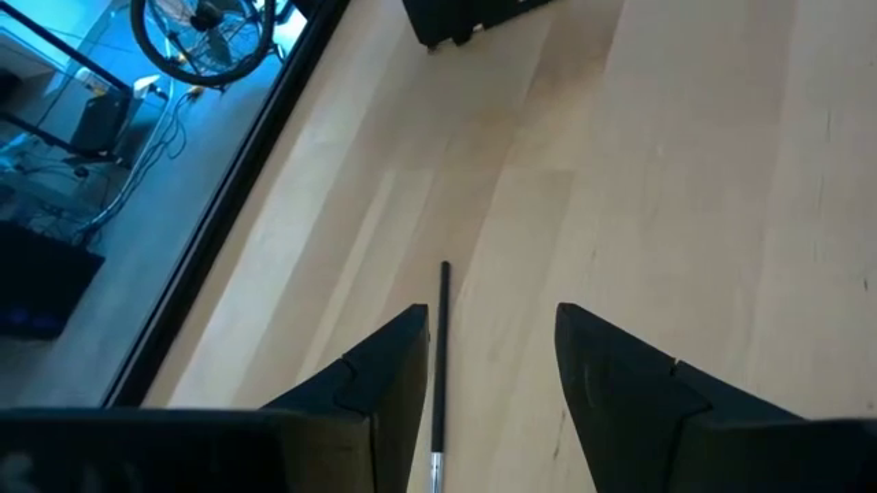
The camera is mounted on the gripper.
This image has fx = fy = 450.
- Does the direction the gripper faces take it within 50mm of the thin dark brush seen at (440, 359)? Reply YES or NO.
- NO
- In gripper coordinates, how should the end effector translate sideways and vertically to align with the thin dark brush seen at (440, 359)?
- 12mm left, then 86mm down
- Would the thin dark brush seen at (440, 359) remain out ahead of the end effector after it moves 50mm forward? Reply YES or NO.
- YES
